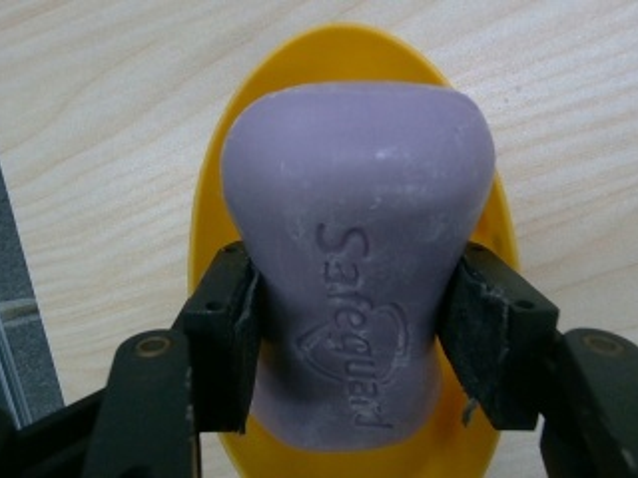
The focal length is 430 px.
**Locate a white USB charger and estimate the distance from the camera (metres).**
Can't see any white USB charger

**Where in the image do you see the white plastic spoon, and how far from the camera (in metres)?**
Not in view

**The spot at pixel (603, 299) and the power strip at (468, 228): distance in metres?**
Can't see any power strip

